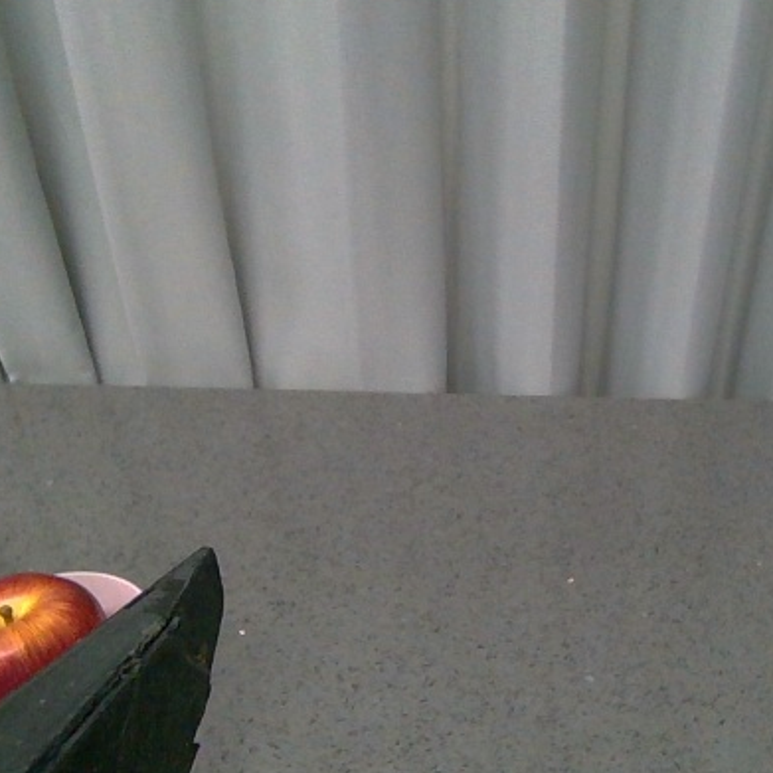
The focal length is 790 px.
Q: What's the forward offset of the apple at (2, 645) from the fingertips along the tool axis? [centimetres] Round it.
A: Approximately 17 centimetres
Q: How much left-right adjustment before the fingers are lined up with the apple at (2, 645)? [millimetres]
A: Left 216 millimetres
